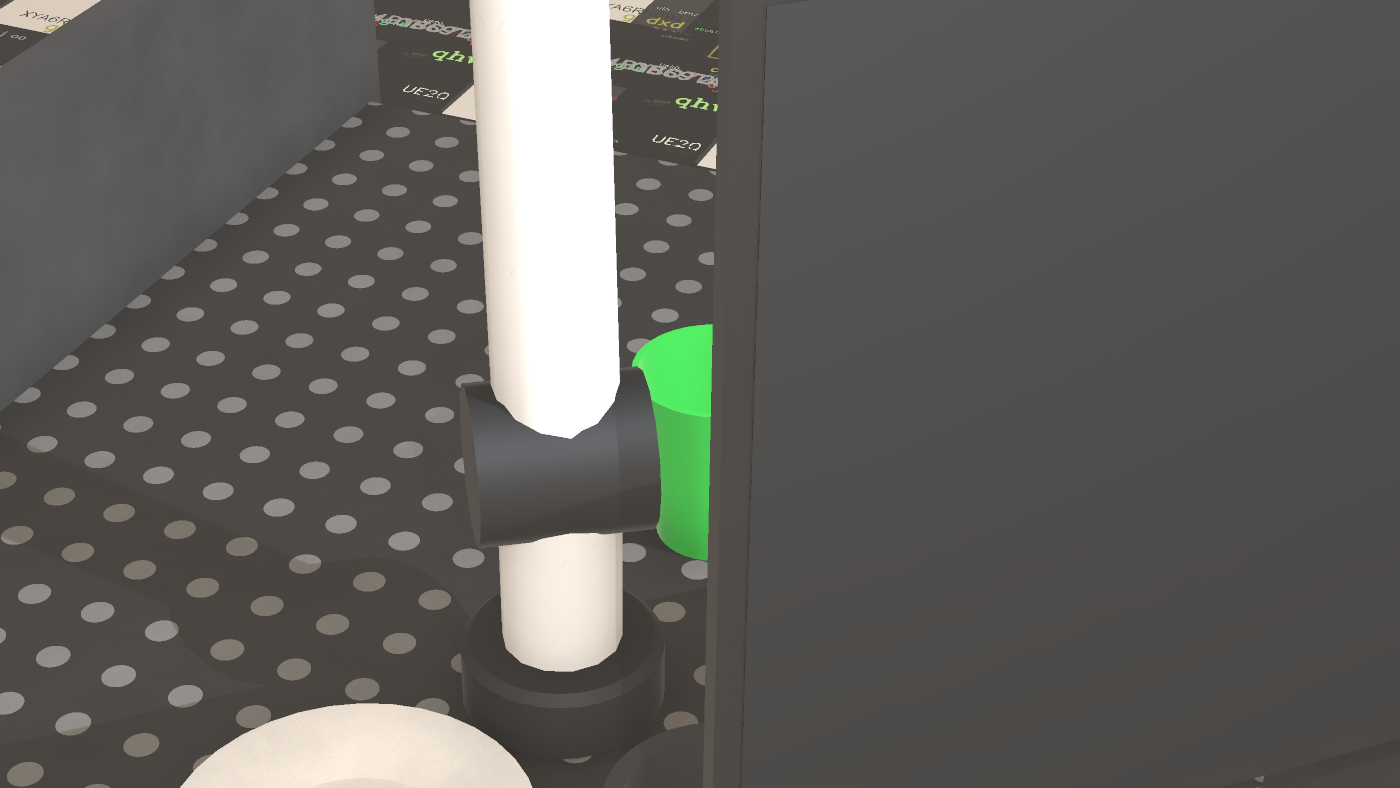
- Report the depth difference of the spot at pixel <1341, 750> with respect to the spot at pixel <971, 50>. [cm] Just the number.
= 20.9
- Which is further off, the spot at pixel <619, 669> or the spot at pixel <266, 13>?
= spot at pixel <266, 13>
- From where this photo was taken, how far away is the spot at pixel <921, 237> (cm)? Just the number.
= 61.8
- What is the depth value of the spot at pixel <1121, 51> (cm)? Just the number.
= 61.0
- Could you tell me how far apart the spot at pixel <627, 537> and the spot at pixel <921, 237> really are (cm)? Just the number.
= 49.2
- What's the distance from my viewpoint to the spot at pixel <627, 537> (cm)? Just the number.
= 108.9
